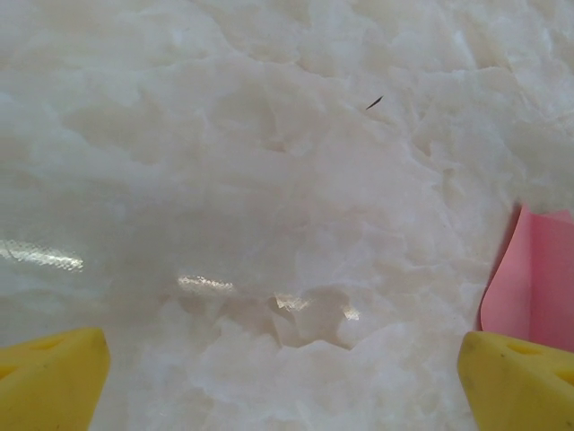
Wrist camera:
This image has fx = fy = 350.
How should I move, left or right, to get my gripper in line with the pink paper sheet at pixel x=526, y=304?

right

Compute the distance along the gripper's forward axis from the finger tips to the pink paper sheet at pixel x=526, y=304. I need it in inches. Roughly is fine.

4

